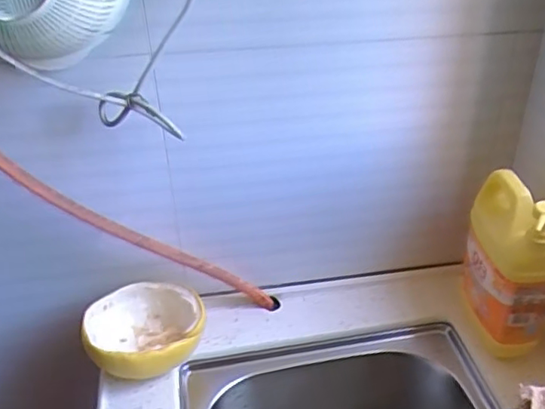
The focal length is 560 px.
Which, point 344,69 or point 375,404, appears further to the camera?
point 375,404

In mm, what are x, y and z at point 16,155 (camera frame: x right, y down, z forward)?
(-291, -56, 662)

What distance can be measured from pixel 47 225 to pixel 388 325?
470mm

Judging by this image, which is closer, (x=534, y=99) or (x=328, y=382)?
(x=534, y=99)

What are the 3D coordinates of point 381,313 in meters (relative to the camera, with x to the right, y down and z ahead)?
(0.154, 0.155, 0.795)

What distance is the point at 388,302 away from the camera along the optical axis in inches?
31.65

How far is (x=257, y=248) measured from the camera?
80.5cm

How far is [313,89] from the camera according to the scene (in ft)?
2.214

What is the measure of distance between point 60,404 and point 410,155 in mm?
664

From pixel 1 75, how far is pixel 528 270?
0.607m

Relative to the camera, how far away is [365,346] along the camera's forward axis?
77.7cm

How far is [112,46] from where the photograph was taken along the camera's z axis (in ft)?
1.935

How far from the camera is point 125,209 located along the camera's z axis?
725 millimetres

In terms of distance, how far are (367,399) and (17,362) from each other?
51.3 cm

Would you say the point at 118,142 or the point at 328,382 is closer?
the point at 118,142

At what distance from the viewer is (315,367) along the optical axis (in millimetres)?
775

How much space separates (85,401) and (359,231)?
51.4 centimetres

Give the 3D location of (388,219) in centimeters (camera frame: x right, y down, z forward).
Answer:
(16.7, 2.1, 80.6)

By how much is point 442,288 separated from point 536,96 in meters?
0.291

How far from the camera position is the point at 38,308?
2.605ft

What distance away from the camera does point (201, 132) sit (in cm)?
67.0
